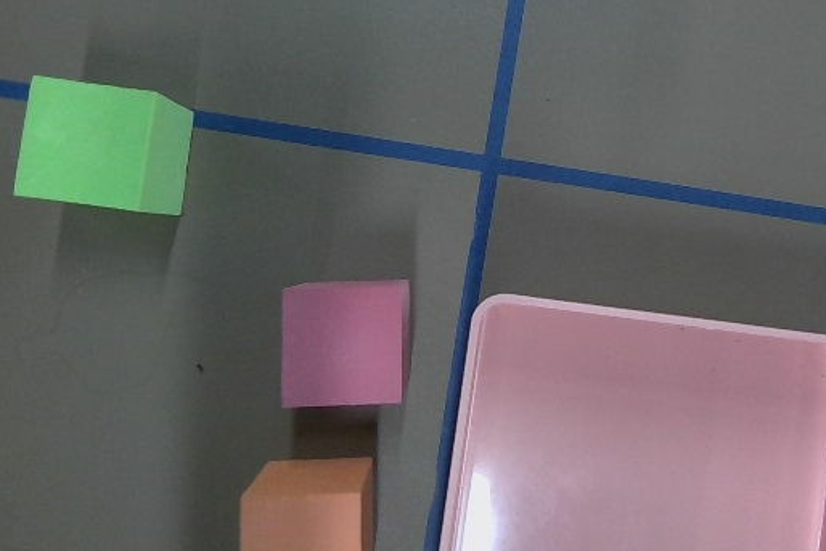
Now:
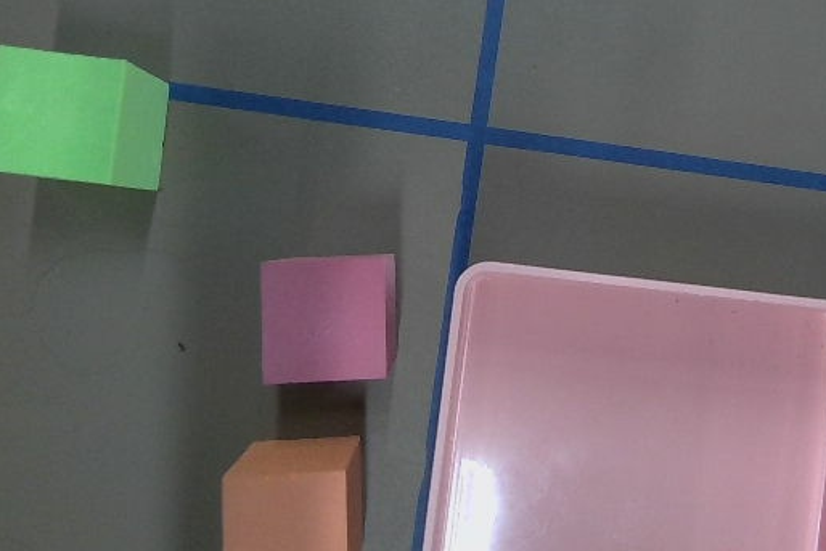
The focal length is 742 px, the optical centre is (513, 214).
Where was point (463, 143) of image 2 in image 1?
[478, 173]
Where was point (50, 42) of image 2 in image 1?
[79, 71]
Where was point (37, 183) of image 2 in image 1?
[64, 208]
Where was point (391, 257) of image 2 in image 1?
[406, 284]
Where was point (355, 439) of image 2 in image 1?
[369, 460]
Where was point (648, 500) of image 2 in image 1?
[652, 524]
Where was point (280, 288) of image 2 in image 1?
[300, 314]
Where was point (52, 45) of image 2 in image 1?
[81, 74]
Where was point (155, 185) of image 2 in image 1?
[178, 210]
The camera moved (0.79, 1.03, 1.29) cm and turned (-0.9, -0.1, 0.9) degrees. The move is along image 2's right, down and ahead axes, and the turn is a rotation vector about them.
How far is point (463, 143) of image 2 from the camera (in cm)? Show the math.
Match in image 1: (478, 173)
Lens distortion: small
Corrected for the turn = (478, 173) rotated by (0.9, 0.1, -0.9) degrees = (479, 162)
Disparity in y = 162 - 143 = 19 px
Pixels from centre = 162 - 214 = -52 px
Depth = (focal length · move down - pixels from centre · move ahead) / disparity = (742 · 1.03 - (-52) · 1.29) / 19 = (764.26 - (-67.08)) / 19 = 831.34 / 19 = 43.8 cm
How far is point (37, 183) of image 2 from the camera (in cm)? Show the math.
Match in image 1: (64, 208)
Lens distortion: small
Corrected for the turn = (64, 208) rotated by (0.9, 0.1, -0.9) degrees = (66, 203)
Disparity in x = 66 - 37 = 29 px
Pixels from centre = 66 - 513 = -447 px
Depth = (focal length · move right - pixels from centre · move ahead) / disparity = (742 · 0.79 - (-447) · 1.29) / 29 = (586.18 - (-576.63)) / 29 = 1162.81 / 29 = 40.1 cm
